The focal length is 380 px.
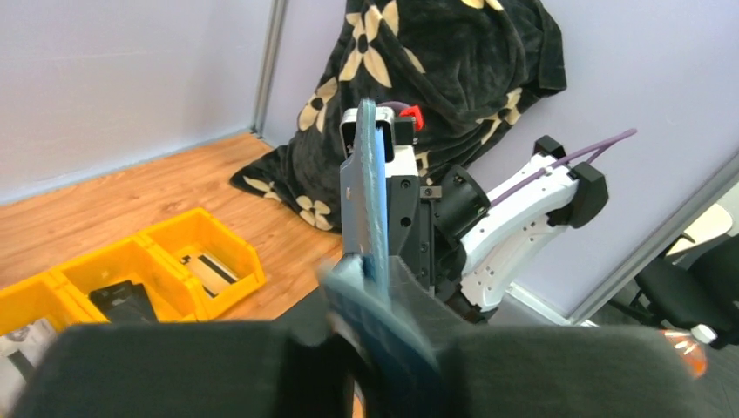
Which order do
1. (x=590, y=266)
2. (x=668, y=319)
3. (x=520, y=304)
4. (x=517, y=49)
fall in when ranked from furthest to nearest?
(x=668, y=319) → (x=520, y=304) → (x=590, y=266) → (x=517, y=49)

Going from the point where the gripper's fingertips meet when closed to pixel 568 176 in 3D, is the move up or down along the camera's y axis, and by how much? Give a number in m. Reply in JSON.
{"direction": "up", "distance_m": 0.063}

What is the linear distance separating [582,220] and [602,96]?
34.2cm

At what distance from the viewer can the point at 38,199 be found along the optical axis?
671mm

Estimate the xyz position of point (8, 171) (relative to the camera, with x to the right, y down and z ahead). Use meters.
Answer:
(-0.630, -0.072, 0.637)

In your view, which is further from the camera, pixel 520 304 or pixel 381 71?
pixel 520 304

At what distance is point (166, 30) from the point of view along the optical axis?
75.0cm

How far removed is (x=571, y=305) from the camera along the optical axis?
907 mm

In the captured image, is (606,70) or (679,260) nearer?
(606,70)

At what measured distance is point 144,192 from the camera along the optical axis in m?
0.769

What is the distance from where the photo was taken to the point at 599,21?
66.1cm

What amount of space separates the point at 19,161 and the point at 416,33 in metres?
0.718

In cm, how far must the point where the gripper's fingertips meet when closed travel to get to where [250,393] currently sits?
11.8

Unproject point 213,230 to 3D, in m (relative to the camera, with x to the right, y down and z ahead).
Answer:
(-0.290, 0.031, 0.671)

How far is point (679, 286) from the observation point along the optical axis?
2103 mm

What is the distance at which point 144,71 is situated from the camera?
2.477ft

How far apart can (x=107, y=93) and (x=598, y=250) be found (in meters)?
1.058

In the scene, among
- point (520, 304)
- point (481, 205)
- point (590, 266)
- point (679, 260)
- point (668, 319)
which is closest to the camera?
point (481, 205)

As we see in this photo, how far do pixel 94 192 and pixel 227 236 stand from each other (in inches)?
12.19

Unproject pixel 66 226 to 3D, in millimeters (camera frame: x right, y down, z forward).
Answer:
(-540, 24, 648)

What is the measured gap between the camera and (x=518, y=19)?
619 millimetres

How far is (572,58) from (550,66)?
0.239 feet

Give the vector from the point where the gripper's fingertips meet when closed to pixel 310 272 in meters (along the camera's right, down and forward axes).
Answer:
(-0.130, 0.100, 0.603)

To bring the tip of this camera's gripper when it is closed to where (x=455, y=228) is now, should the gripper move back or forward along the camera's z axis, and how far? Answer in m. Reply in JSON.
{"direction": "forward", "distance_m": 0.215}

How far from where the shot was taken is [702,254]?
90.46 inches

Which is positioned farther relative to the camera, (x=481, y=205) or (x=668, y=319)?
(x=668, y=319)

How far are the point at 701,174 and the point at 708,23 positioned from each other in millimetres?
257
